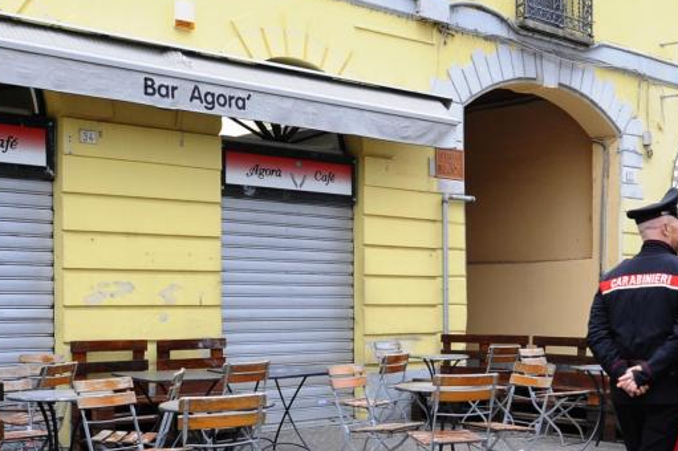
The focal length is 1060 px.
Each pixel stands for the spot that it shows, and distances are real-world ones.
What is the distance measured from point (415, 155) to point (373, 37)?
1.44 meters

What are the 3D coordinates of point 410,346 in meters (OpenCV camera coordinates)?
(0.85, 1.43, 12.44)

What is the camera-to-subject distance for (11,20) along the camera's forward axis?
8962mm

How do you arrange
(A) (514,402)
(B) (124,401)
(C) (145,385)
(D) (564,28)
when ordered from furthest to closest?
1. (D) (564,28)
2. (A) (514,402)
3. (C) (145,385)
4. (B) (124,401)

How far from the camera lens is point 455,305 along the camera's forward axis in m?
13.0

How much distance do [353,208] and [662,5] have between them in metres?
6.49

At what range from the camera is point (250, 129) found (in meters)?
11.5

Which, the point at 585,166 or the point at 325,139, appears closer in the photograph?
the point at 325,139

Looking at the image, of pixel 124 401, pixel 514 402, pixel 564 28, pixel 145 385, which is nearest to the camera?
pixel 124 401

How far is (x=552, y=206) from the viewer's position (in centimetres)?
1583

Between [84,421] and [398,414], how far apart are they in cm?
560

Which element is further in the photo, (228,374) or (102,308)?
(102,308)

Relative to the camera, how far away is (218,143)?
10930 millimetres

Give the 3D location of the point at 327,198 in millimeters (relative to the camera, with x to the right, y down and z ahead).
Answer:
(-116, -292, 12015)

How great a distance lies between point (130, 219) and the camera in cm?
1029

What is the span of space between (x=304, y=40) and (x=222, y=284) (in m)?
2.70

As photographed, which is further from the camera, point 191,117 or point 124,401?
point 191,117

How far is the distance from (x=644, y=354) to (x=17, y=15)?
642 centimetres

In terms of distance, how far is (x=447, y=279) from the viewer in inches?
505

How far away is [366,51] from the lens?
12.1 m

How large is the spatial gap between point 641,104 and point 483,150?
2.93m

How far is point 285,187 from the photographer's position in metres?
11.7

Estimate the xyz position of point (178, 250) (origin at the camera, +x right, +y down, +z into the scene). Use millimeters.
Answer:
(-1544, 256, 10623)
